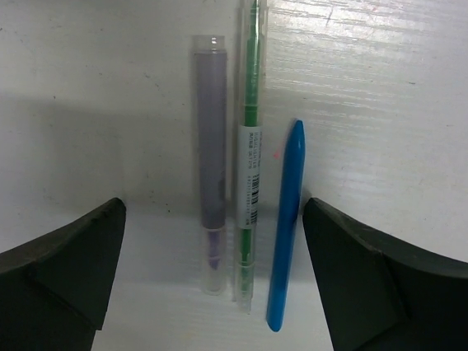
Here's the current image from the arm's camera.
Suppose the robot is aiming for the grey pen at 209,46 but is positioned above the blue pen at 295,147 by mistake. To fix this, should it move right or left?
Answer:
left
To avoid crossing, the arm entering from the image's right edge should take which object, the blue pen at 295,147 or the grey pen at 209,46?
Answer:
the blue pen
